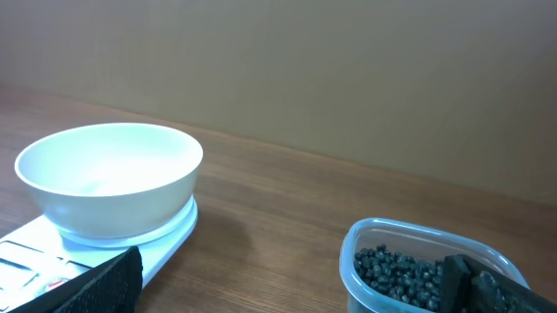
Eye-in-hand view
**Question:** Would the horizontal pixel coordinate of the centre be larger than that of the bowl located at (107, 173)?
**Answer:** yes

**Question:** Viewed in portrait after an anticlockwise quarter-turn, does the scale located at (41, 255) lie toward the top or bottom?
**Answer:** bottom

